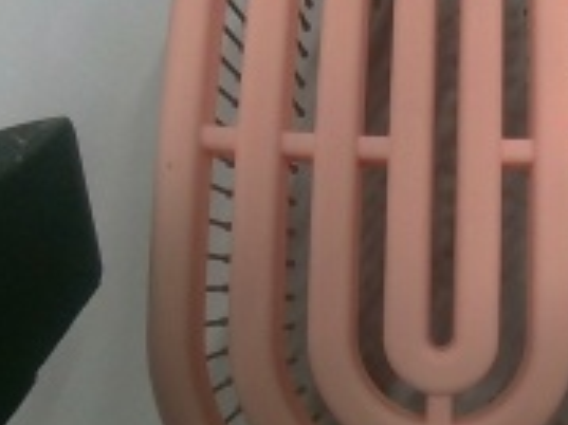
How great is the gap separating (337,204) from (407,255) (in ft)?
0.037

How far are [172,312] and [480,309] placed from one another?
0.039 m

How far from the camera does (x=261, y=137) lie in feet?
0.296

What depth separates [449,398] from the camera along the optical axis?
0.087m

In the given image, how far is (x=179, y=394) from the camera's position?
0.295 feet

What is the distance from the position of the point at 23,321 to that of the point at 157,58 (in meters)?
0.067

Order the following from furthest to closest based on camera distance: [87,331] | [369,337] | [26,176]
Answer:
[87,331]
[369,337]
[26,176]

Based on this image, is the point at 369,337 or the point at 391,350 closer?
the point at 391,350

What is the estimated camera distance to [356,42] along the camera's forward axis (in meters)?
0.091

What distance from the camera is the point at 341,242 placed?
0.294 ft

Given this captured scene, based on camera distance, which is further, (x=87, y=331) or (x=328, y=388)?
(x=87, y=331)

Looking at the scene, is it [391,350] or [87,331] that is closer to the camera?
[391,350]

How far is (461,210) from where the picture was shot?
3.45 inches

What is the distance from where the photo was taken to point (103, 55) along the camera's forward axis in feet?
0.444

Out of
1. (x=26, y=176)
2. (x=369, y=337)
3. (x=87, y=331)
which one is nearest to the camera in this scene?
(x=26, y=176)

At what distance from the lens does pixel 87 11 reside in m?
0.137

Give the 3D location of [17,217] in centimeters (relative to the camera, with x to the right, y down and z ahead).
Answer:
(-2.8, 0.0, 7.9)

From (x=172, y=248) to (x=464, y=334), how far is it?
3.8 cm

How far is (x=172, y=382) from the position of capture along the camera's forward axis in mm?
90

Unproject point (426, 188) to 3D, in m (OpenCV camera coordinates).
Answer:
(0.019, -0.003, 0.089)

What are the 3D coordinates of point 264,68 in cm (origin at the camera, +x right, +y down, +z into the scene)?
(-0.2, -1.9, 9.1)

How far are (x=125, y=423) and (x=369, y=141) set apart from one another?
0.230ft
